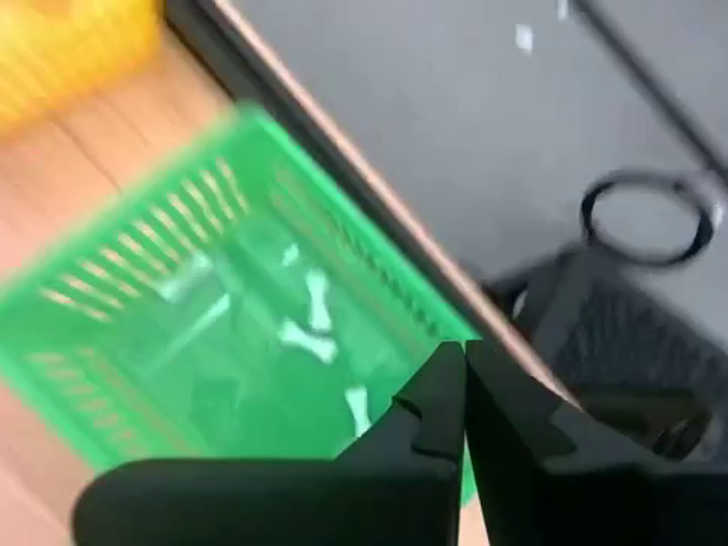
In camera coordinates, the surface at (370, 96) has a depth of 112 cm.
The distance between the lens and the surface at (461, 167) is 112 cm.
Of the surface at (510, 442) and the surface at (426, 197), the camera is closer to the surface at (510, 442).
In this image, the depth of the surface at (636, 269) is roughly 112 cm.
